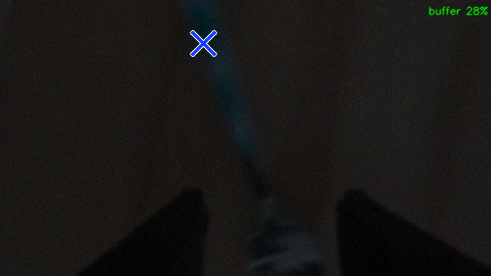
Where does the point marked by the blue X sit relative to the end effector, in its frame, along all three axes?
2.0 centimetres to the left, 1.5 centimetres up, 10.3 centimetres forward
